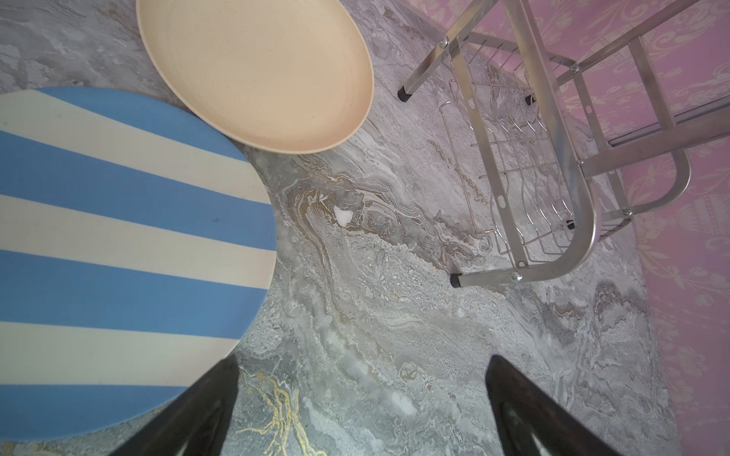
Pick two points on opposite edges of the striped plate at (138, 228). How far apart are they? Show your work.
Real size ≈ 20.0 cm
Edges: (138, 95), (138, 415)
Apparent size = 415 − 95 = 320 px
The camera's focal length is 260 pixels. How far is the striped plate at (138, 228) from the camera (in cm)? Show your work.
Depth = focal length × real size / apparent size = 260 × 20.0 / 320 = 16.2 cm
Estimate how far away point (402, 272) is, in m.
0.277
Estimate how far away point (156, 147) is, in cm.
19.2
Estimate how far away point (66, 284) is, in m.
0.156
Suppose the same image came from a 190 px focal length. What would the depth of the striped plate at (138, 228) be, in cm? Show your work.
Depth = focal length × real size / apparent size = 190 × 20.0 / 320 = 11.9 cm
